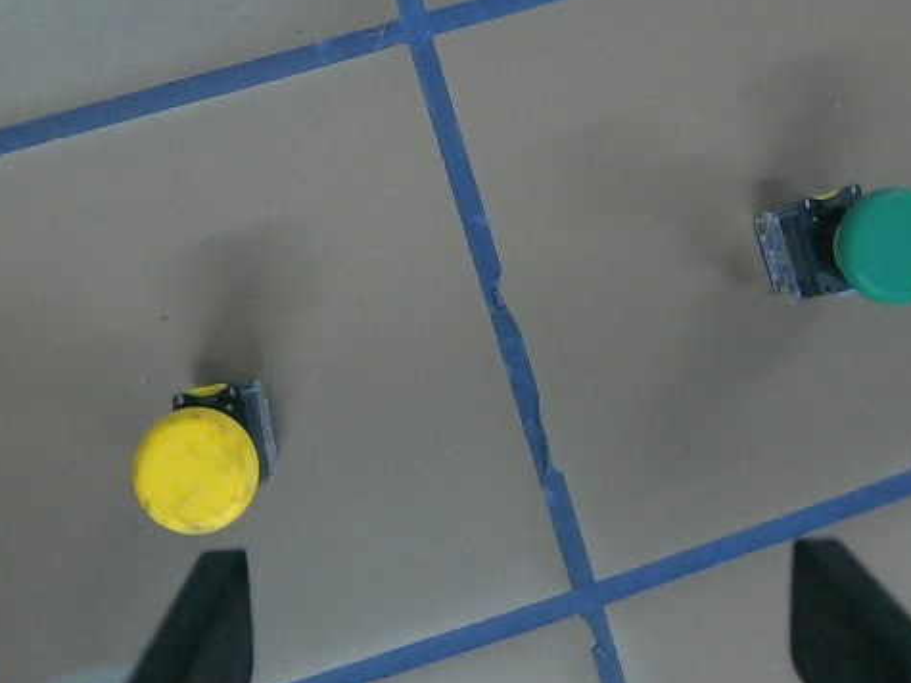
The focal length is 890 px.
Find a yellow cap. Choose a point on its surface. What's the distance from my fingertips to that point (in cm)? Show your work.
Where the fingertips would meet: at (514, 566), depth ~ 16.0 cm
Yellow cap: at (196, 461), depth ~ 27.7 cm
Ahead = object depth - fingertip depth = 27.7 - 16.0 = 11.7 cm
Right of the fingertips ~ -9.0 cm
Down from the fingertips ~ 0.9 cm
Straight-line distance = sqrt(ahead**2 + right**2 + down**2) = sqrt(11.7**2 + (-9.0)**2 + 0.9**2) = 14.8 cm
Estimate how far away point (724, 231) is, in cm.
36.4
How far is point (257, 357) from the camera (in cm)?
35.4
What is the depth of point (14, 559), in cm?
34.9
